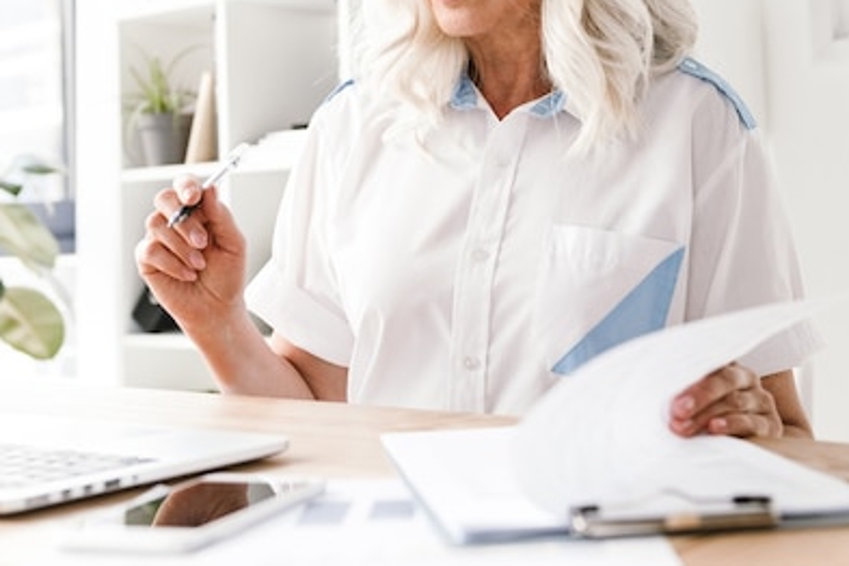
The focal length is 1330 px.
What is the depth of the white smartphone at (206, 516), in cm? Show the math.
Opposite edges: (68, 550), (320, 484)
True span parallel to the image plane ≈ 12.7 cm
Span in the image = √((320 - 68)² + (550 - 484)²) = 260 px
Distance = focal length × true span / span in the image = 1330 × 12.7 / 260 = 65.0 cm
